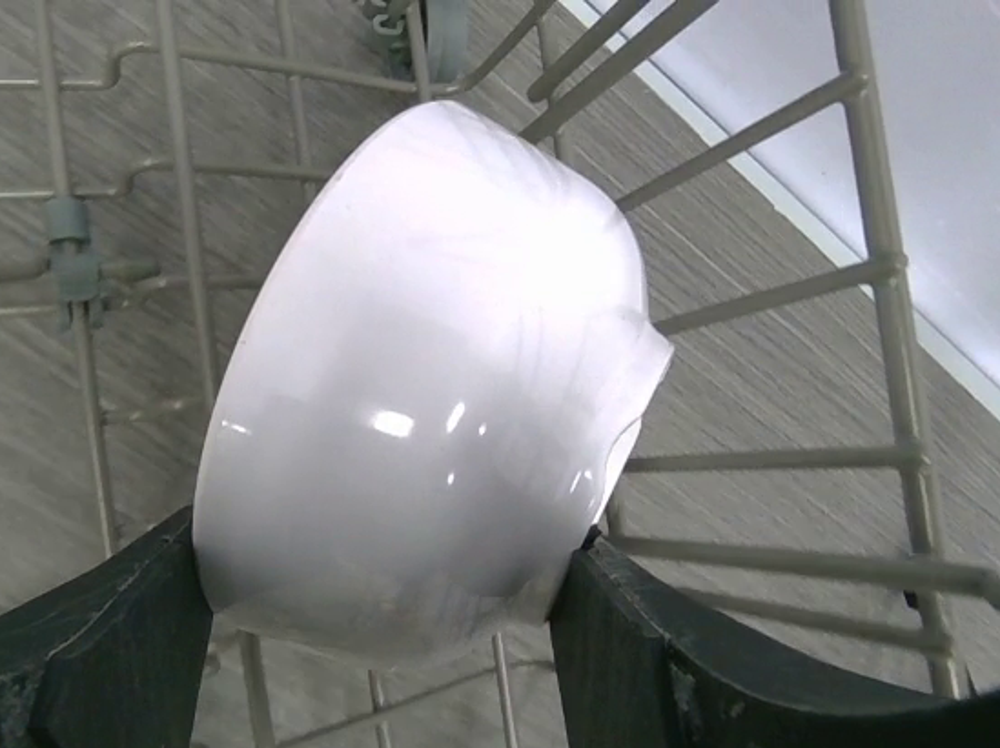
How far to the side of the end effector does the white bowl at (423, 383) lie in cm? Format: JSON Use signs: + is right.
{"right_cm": 0.7}
